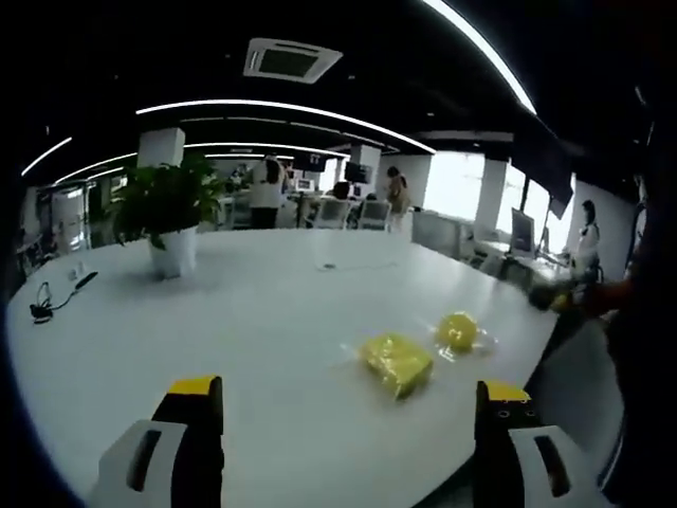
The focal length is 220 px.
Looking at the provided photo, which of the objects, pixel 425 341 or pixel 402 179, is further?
pixel 402 179

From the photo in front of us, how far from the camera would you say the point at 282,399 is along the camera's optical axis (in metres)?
0.233

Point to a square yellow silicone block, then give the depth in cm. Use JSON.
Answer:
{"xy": [396, 362], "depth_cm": 27.3}

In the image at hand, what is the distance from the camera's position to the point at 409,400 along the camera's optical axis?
0.257 metres

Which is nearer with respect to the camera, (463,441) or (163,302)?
(463,441)

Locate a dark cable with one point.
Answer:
[43, 310]

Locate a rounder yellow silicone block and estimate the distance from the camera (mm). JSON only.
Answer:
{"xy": [458, 331], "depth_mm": 364}

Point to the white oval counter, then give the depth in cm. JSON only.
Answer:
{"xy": [212, 328], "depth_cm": 32.3}

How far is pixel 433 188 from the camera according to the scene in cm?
493.5

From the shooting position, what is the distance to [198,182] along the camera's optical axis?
433 millimetres

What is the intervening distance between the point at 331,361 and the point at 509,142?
445.6 cm

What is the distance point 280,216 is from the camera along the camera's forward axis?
2967 millimetres

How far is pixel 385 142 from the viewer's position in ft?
17.283

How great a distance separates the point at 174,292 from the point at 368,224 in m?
3.062

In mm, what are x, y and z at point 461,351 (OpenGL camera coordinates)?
(211, -148, -366)

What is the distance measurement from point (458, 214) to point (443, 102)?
8.435 ft

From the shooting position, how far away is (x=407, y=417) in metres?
0.230

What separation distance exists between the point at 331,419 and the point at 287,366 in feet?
0.338

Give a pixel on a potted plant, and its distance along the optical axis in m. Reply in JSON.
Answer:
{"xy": [169, 217], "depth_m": 0.389}

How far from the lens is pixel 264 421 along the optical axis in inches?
7.75

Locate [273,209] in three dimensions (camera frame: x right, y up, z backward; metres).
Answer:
(-0.932, 0.786, -2.548)
